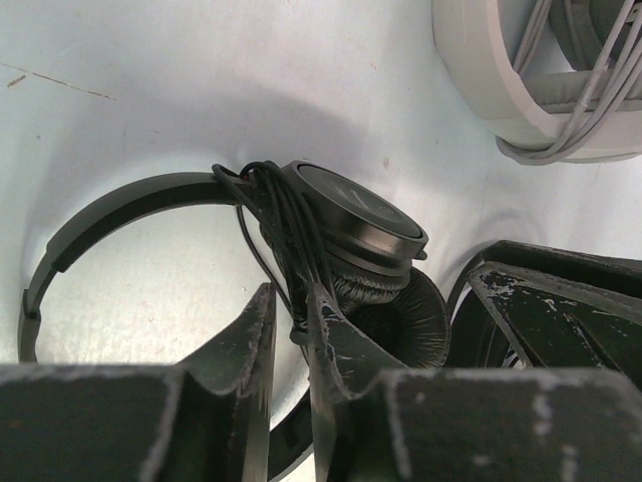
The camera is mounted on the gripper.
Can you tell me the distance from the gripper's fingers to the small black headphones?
Around 2.9 cm.
